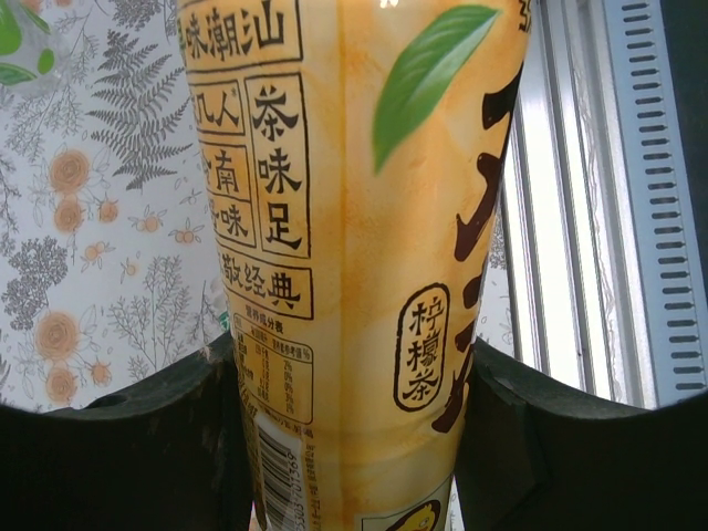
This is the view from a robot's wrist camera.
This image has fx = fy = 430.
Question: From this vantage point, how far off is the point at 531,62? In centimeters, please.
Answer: 34 cm

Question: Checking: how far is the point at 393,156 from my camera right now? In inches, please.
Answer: 2 in

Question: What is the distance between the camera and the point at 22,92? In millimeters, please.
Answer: 404 mm

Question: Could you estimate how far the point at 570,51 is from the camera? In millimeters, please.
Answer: 336 mm

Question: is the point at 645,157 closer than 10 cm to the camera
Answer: no

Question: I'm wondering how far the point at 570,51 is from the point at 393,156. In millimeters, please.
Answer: 360 mm

